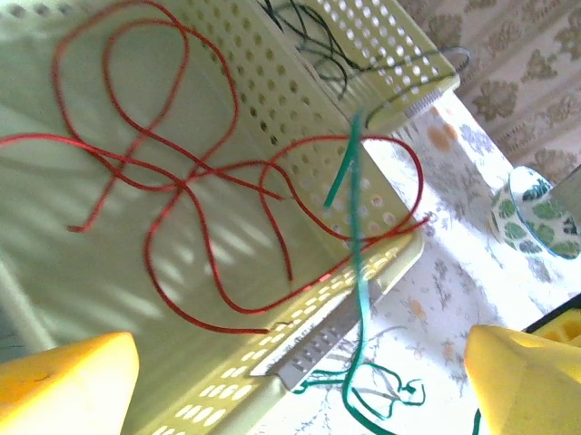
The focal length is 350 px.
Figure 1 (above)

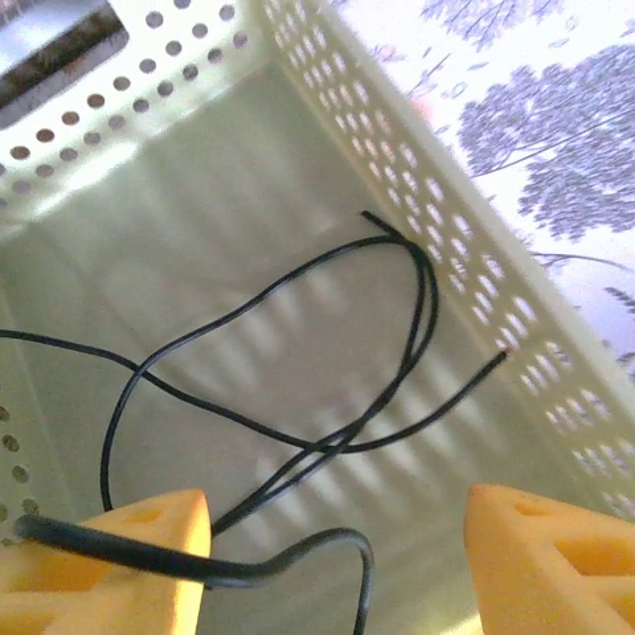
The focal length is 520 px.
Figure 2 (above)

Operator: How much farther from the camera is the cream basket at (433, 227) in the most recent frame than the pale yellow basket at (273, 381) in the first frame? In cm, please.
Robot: 2.9
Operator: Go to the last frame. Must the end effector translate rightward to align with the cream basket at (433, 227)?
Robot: Yep.
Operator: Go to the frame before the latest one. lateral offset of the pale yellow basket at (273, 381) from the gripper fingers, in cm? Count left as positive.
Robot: +1.0
